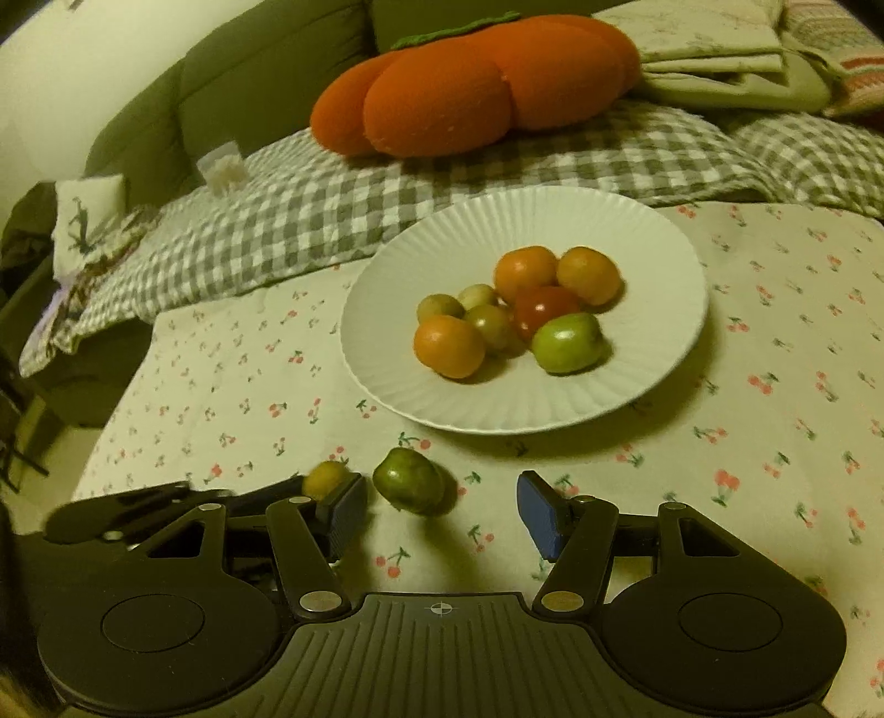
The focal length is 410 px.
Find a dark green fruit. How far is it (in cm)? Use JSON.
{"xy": [408, 480], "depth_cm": 16.8}
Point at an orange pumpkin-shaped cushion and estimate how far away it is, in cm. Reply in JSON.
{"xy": [469, 88], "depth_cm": 26.1}
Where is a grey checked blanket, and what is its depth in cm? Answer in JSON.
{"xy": [332, 210], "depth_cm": 35.5}
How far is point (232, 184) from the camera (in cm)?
52.1
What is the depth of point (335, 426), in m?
0.237
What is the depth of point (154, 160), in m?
0.809
